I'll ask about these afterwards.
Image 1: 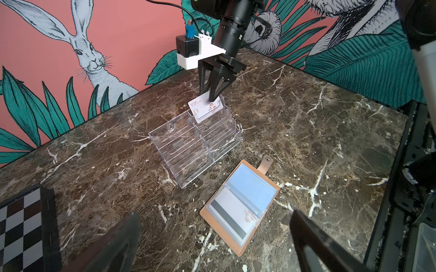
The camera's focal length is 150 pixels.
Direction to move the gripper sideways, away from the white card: right.
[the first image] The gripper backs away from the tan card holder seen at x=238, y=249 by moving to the left.
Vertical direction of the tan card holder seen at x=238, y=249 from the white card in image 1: down
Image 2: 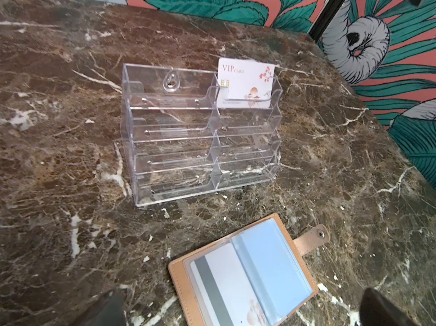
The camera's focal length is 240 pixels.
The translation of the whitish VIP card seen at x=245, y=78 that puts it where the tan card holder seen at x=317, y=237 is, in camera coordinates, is 9.4 cm right, 19.5 cm down and 0.3 cm forward.
